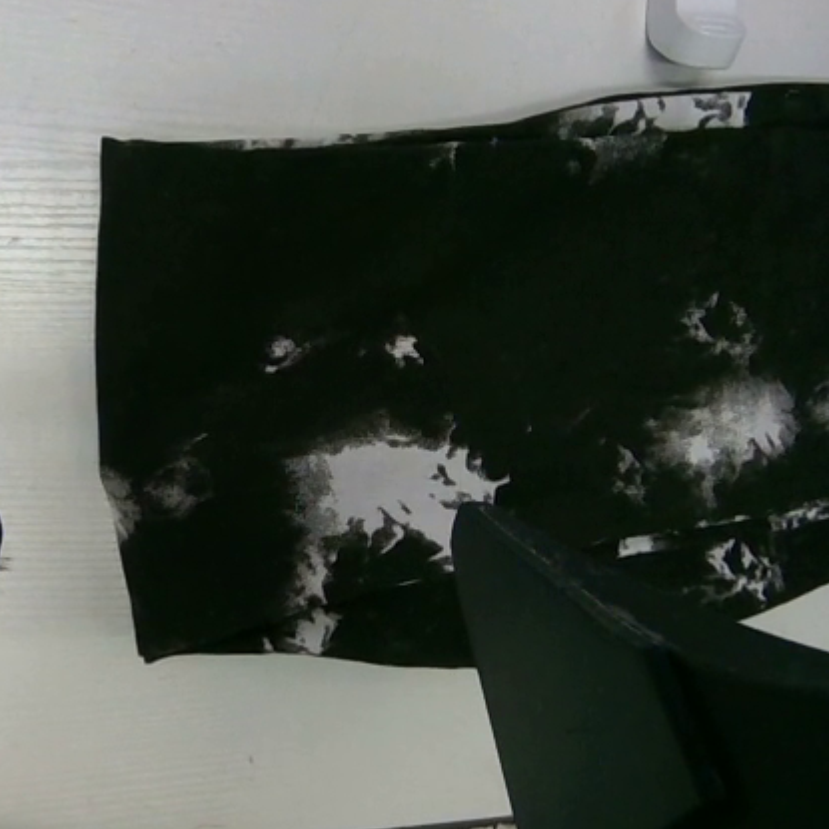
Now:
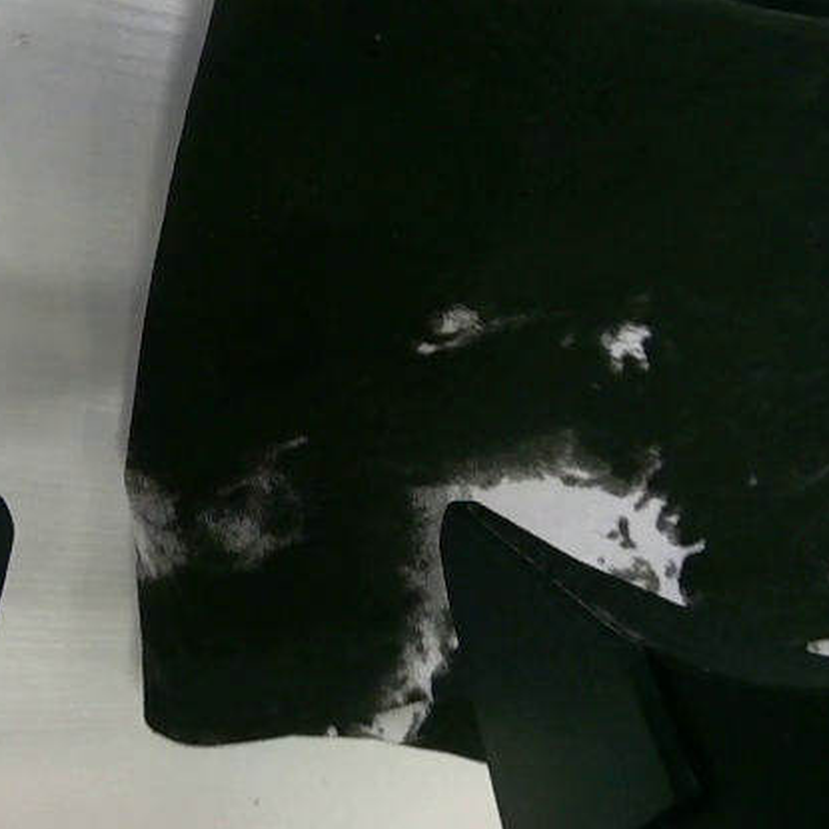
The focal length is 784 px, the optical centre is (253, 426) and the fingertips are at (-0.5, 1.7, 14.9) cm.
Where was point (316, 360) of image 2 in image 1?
[202, 383]
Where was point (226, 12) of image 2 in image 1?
[104, 201]
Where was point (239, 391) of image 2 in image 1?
[158, 407]
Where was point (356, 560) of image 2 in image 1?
[253, 508]
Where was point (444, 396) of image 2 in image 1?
[292, 397]
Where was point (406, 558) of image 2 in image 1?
[288, 504]
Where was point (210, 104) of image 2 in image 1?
[109, 249]
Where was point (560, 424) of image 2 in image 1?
[375, 406]
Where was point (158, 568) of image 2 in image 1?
[127, 529]
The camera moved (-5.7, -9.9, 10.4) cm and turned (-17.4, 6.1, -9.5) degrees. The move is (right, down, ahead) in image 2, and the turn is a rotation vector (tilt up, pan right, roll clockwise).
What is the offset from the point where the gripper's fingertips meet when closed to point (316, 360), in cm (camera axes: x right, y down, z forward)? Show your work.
Same point in image 1: (202, 383)
Lens distortion: small
Without the rotation = (202, 383) rotated by (17.4, -6.1, 9.5) degrees = (140, 115)
Shift in y = 115 - 360 = -245 px
Pixels from centre = 115 - 426 = -311 px
Depth = (focal length × move down - pixels from centre × move ahead) / shift = (784 × (-9.9) - (-311) × 10.4) / (-245) = (-7761.6 - (-3234.4)) / (-245) = -4527.2 / (-245) = 18.5 cm
Right of the camera = (x - centre x) × depth / focal length = (316 - 253) × 18.5 / 784 = 1.5 cm
Down from the camera = (y - centre y) × depth / focal length = (360 - 426) × 18.5 / 784 = -1.6 cm
From the fingertips = (right, down, depth) - fingertips = (1.5, -1.6, 18.5) - (-0.5, 1.7, 14.9) = (2.0, -3.3, 3.6) cm
Is that point where the fingertips would close? no
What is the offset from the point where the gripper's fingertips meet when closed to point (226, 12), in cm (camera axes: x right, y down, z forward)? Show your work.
Same point in image 1: (104, 201)
Lens distortion: small
Without the rotation = (104, 201) rotated by (17.4, -6.1, 9.5) degrees = (53, -136)
Shift in x = 53 - 226 = -173 px
Pixels from centre = 53 - 253 = -200 px
Depth = (focal length × move right - pixels from centre × move ahead) / shift = (784 × (-5.7) - (-200) × 10.4) / (-173) = (-4468.8 - (-2080)) / (-173) = -2388.8 / (-173) = 13.8 cm
Right of the camera = (x - centre x) × depth / focal length = (226 - 253) × 13.8 / 784 = -0.5 cm
Down from the camera = (y - centre y) × depth / focal length = (12 - 426) × 13.8 / 784 = -7.3 cm
From the fingertips = (right, down, depth) - fingertips = (-0.5, -7.3, 13.8) - (-0.5, 1.7, 14.9) = (0.0, -9.0, -1.1) cm
Is that point where the fingertips would close? no
